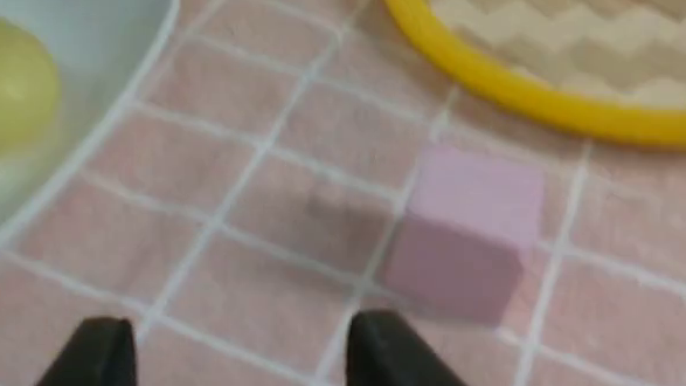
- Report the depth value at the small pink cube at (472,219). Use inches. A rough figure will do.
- about 11 in
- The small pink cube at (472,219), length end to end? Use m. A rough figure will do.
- about 0.05 m
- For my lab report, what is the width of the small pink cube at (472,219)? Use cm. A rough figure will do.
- about 3 cm
